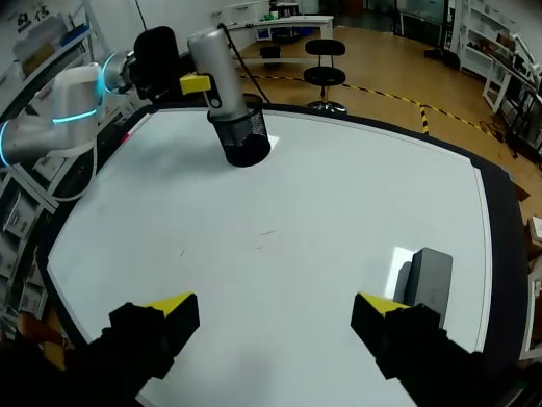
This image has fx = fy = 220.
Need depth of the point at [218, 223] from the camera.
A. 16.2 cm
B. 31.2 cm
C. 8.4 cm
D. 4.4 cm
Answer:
B
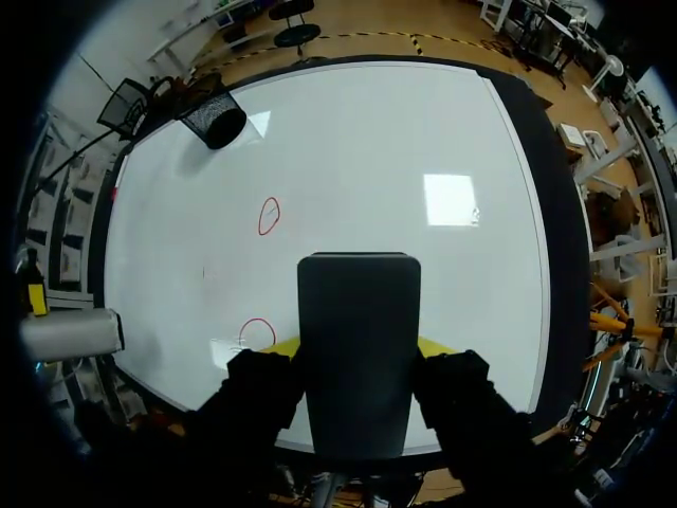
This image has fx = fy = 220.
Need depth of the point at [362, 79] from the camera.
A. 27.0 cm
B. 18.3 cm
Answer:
A
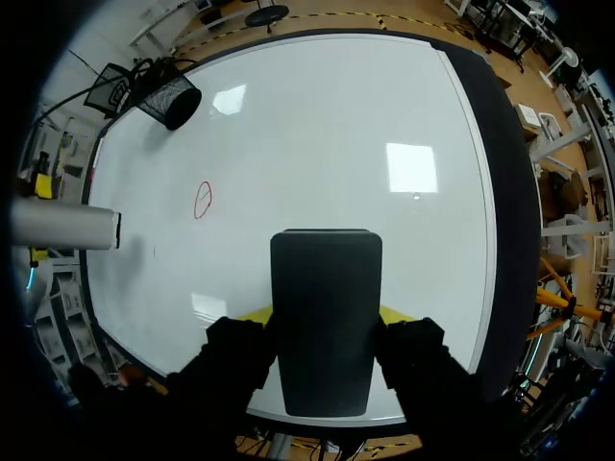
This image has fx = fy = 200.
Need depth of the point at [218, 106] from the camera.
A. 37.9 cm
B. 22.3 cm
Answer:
B
